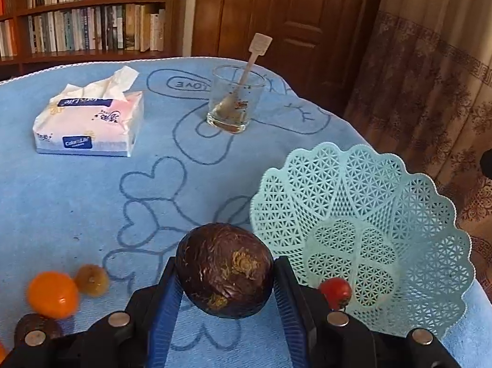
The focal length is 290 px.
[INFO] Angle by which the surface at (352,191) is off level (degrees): 44
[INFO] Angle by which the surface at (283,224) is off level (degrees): 35
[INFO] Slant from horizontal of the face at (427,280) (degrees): 45
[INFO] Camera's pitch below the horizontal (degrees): 43
